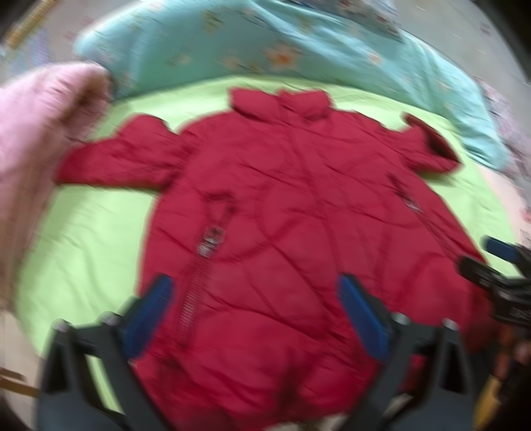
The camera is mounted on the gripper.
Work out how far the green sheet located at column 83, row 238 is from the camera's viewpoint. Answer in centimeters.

26.8 cm

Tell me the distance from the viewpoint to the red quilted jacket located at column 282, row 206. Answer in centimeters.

27.2 cm

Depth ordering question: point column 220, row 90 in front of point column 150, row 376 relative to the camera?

no

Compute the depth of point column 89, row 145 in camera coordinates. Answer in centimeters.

36.9 cm

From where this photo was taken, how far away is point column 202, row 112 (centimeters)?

47.0 cm

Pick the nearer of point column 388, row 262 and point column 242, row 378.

point column 242, row 378

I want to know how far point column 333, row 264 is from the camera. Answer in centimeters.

22.2 cm

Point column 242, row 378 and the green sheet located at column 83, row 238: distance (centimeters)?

33.9 cm

